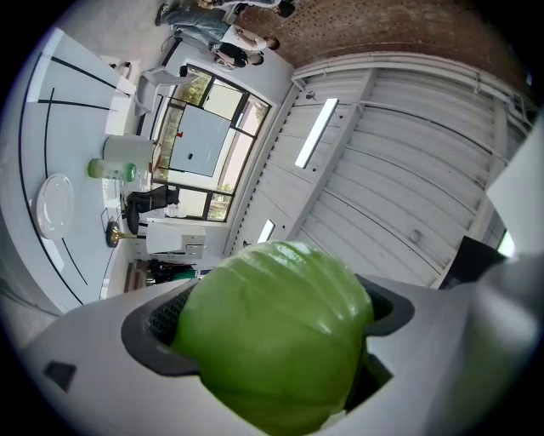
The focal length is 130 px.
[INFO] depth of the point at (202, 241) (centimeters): 298.1
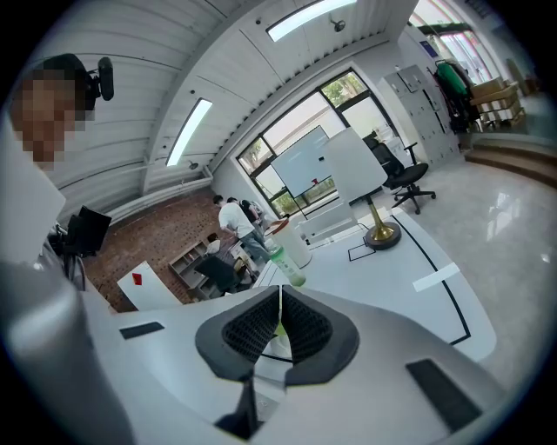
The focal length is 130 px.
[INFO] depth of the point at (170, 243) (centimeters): 213.7
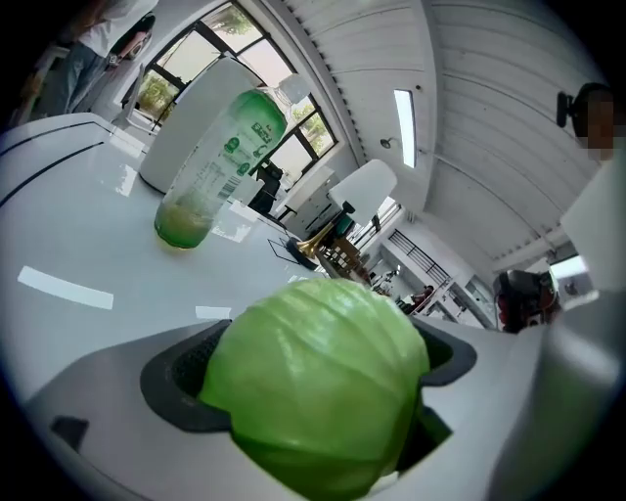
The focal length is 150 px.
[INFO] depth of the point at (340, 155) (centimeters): 302.2
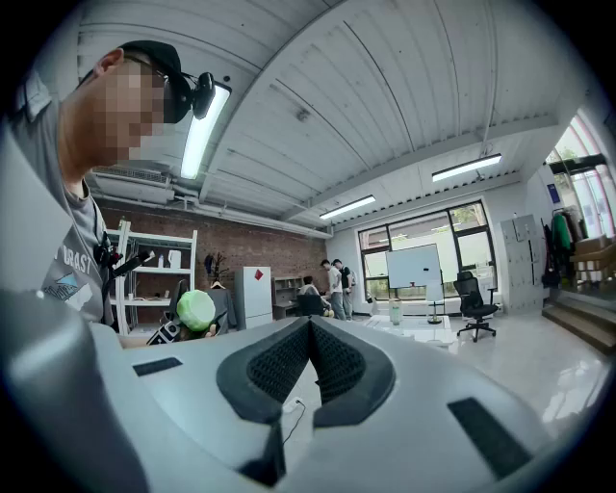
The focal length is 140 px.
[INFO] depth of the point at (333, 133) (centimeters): 142.2
